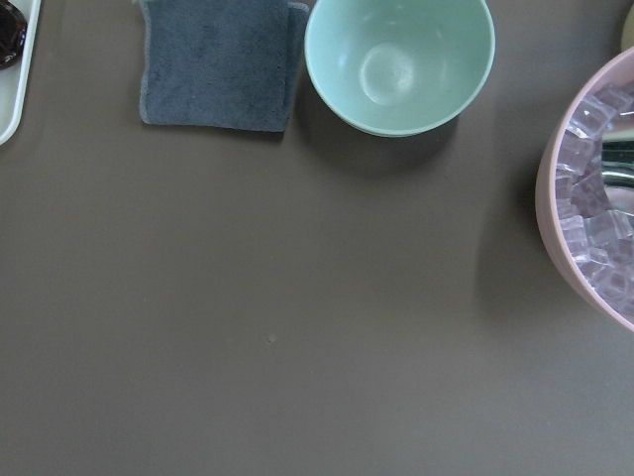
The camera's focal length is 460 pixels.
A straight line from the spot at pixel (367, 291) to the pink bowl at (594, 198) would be 0.182 m long.
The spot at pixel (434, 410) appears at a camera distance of 0.365 m.
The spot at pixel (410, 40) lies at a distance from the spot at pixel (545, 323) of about 0.256 m.
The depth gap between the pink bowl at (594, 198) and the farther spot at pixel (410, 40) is 0.051 m.
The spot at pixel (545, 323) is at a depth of 0.364 m.
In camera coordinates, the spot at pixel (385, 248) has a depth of 0.377 m.
